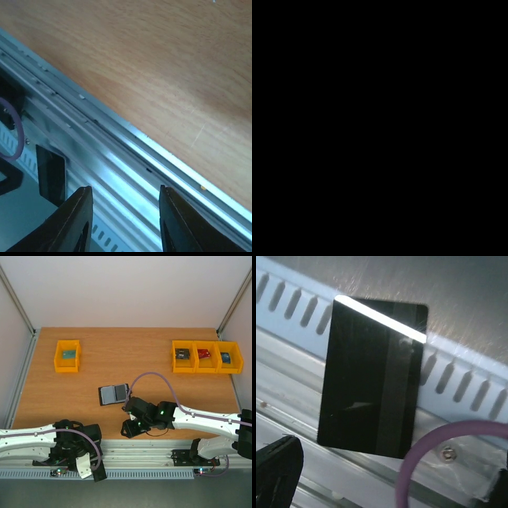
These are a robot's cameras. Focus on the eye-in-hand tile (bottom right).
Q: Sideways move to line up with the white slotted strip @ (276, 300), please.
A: 7.7 cm to the left.
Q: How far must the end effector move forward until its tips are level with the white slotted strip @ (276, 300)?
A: 6.2 cm.
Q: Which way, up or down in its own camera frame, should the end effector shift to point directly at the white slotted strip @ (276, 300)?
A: Up.
